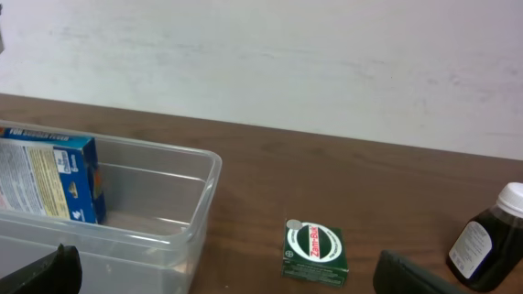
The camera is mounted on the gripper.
[request] If the bottle at pixel column 484, row 255 slid a bit rightward in the camera's view, would the room between it and the gripper become smaller or larger?
[reply] larger
[request] If the white cap at pixel column 509, row 201 were knocked straight sideways toward the farther of the photo's left and right edges, which edge would it head for, left or right?
[reply] left
